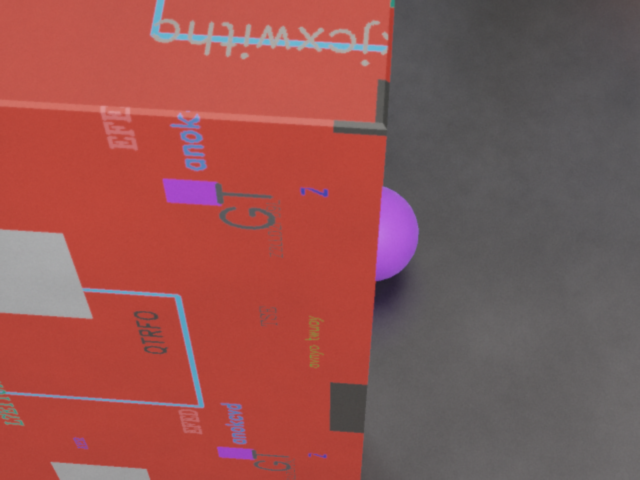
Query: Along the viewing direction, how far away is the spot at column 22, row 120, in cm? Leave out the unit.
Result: 21.5
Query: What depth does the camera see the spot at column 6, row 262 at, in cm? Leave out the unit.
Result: 26.0
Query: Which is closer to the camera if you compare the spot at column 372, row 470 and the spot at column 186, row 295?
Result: spot at column 186, row 295
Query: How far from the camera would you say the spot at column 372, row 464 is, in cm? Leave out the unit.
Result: 47.7
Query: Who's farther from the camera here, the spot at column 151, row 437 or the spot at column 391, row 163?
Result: spot at column 391, row 163
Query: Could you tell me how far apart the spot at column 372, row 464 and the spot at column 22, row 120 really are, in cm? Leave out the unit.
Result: 29.3
